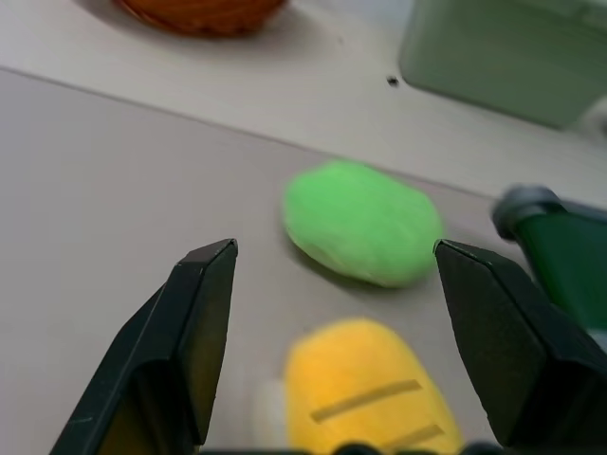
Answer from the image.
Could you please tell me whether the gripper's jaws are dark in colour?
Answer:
Yes, they are dark.
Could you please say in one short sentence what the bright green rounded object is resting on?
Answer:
The bright green rounded object is resting on a flat grey surface.
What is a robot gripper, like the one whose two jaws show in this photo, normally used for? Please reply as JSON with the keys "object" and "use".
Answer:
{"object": "robot gripper", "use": "grasping and holding objects"}
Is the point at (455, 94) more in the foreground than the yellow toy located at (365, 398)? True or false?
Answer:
False.
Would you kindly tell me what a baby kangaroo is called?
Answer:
A joey.
